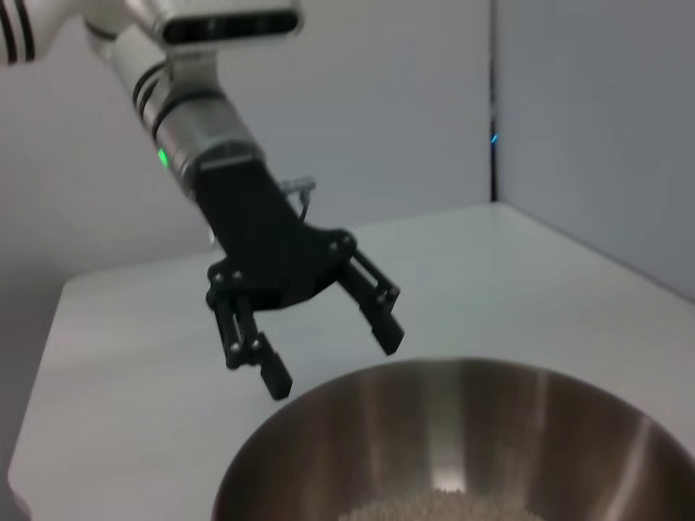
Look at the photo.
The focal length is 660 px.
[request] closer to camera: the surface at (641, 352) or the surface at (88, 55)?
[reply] The surface at (641, 352).
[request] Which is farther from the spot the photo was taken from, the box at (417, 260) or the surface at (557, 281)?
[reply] This photo doesn't show any box.
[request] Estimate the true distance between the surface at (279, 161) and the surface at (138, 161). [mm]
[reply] ~178 millimeters.
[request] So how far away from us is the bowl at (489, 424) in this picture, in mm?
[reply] ~399 millimeters.
